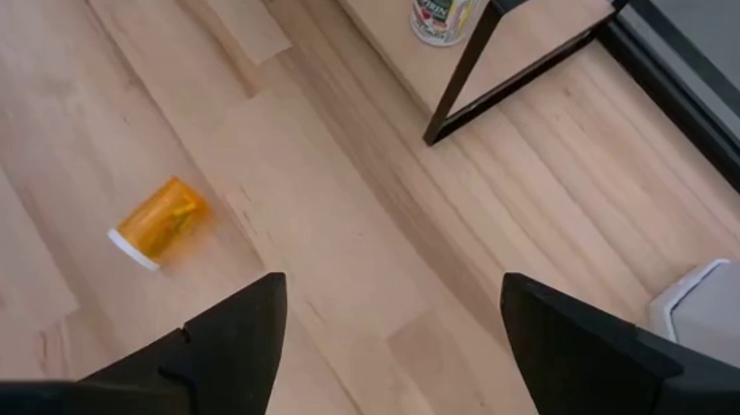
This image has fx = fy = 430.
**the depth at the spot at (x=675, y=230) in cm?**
39.3

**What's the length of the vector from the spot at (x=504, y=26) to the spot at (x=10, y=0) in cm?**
46.2

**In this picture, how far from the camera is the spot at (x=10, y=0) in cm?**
40.5

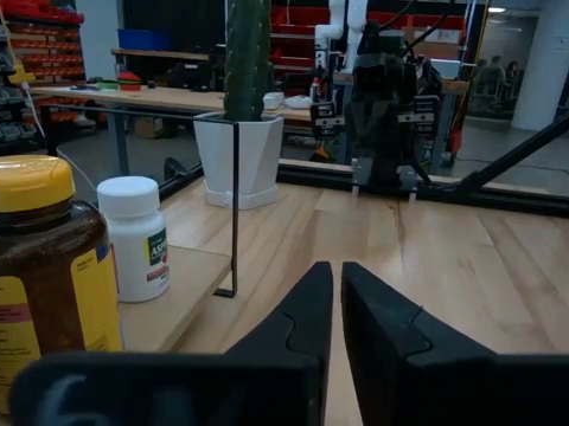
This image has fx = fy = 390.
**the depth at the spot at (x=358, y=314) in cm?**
8.6

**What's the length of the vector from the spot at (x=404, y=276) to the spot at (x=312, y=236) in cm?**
14.5

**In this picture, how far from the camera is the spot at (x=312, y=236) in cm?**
54.3

